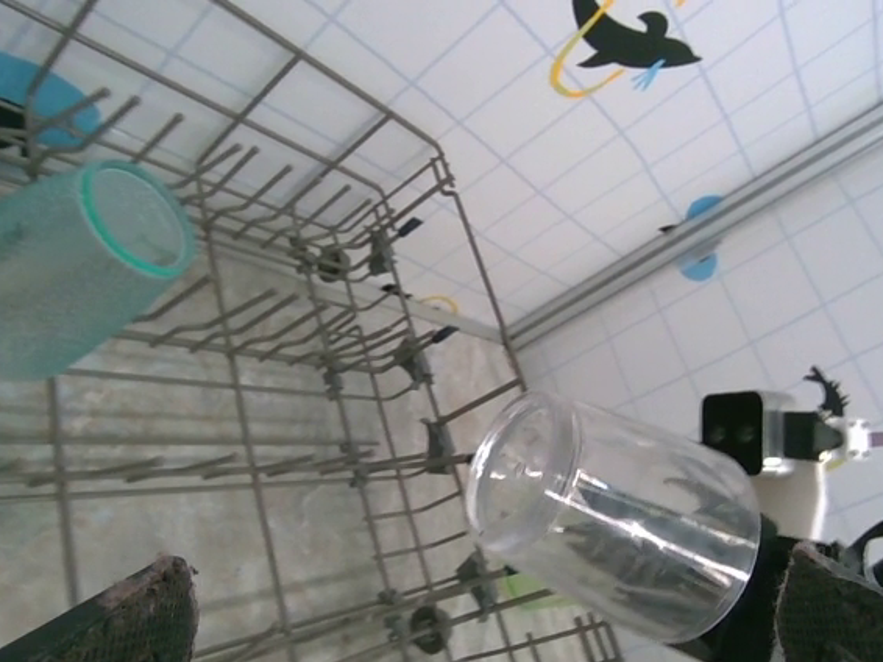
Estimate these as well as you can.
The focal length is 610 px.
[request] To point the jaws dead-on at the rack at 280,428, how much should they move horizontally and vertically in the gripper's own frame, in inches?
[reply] left: 6.0 inches, down: 6.8 inches
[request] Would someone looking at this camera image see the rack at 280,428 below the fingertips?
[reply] no
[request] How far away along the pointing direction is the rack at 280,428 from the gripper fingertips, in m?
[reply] 0.319 meters
